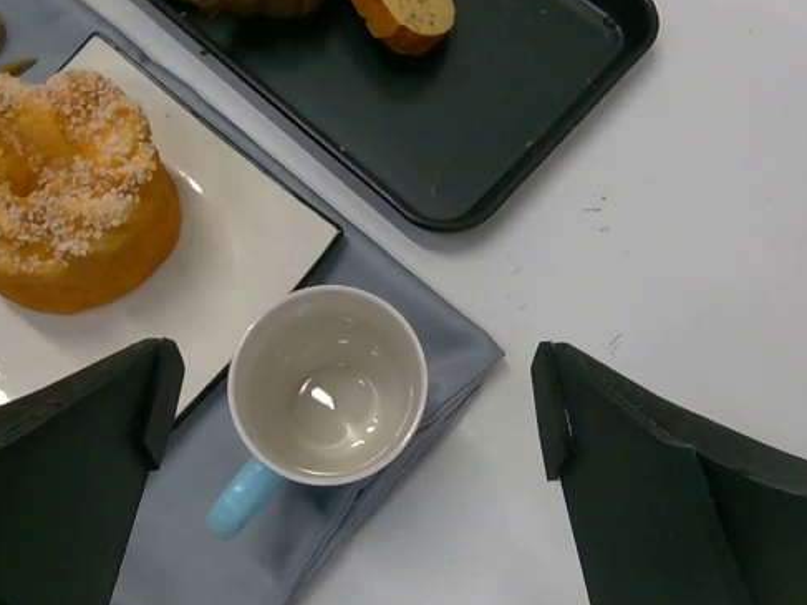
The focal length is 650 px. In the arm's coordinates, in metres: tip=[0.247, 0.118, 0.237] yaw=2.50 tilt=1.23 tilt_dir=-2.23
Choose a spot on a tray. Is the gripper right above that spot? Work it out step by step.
Tray: at (448, 128)
Going straight down, the gripper lands at: (356, 445)
Error right in the image ≈ 0.056 m
Error up in the image ≈ 0.202 m
Image right, in the arm's axes = (cos(yaw), sin(yaw)) = (cos(2.50), sin(2.50)) = (-0.801, 0.598)
Image up, in the arm's axes = (-sin(yaw), cos(yaw)) = (-0.598, -0.801)
Move = error right × image right + error up × image up = 0.056 × (-0.801, 0.598) + 0.202 × (-0.598, -0.801) = (-0.166, -0.128) m
Target = tip + move = (0.247, 0.118) + (-0.166, -0.128) = (0.081, -0.010) m
Distance to move = √((-0.166)² + (-0.128)²) = 0.210 m
Lined up (within 0.02 m)? 0.210 ≥ 0.02, so no
